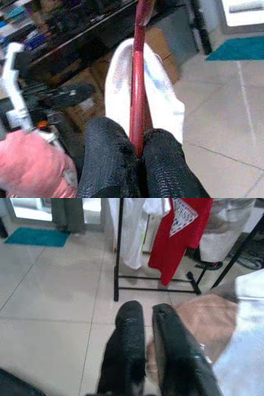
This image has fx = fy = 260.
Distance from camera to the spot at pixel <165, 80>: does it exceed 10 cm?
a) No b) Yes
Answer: b
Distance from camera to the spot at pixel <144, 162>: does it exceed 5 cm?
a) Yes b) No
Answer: a
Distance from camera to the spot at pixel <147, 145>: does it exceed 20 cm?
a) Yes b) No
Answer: b
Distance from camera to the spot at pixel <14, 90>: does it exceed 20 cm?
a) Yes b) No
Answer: a
